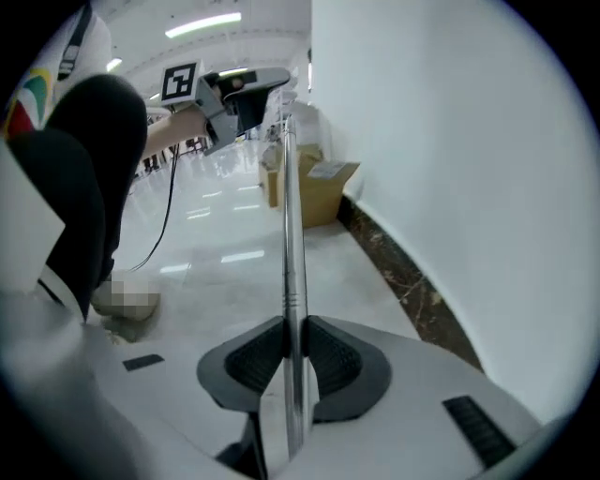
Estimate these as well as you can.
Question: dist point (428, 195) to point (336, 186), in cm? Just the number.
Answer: 23.9

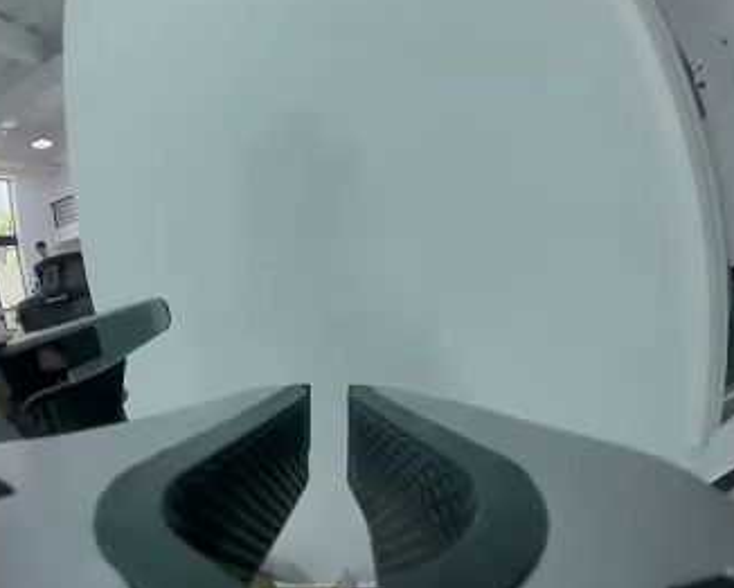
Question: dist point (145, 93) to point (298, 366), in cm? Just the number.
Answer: 72.0

